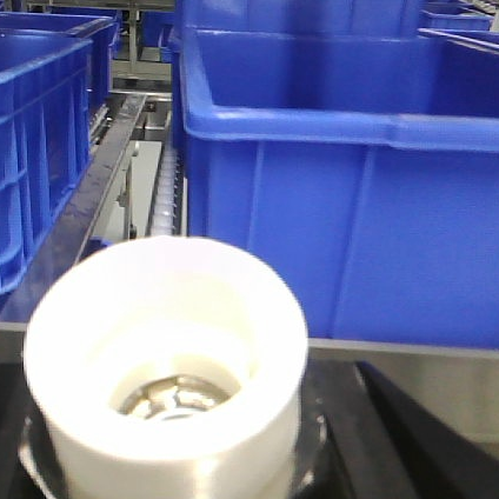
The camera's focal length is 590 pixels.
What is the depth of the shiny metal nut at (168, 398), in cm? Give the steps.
True span ≈ 1.7 cm
Opposite edges: (122, 405), (222, 390)
Apparent span = sqrt((222 - 122)^2 + (405 - 390)^2) = 101 px
Distance from the camera = focal length * true span / apparent span = 590 * 1.7 / 101 = 9.9 cm
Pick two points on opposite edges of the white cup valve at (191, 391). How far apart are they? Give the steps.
True span ≈ 4.0 cm
Opposite edges: (31, 391), (299, 391)
Apparent span = 299 - 31 = 268 px
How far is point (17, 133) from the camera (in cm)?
43.7
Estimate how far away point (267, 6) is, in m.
0.74
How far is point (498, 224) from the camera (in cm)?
36.5
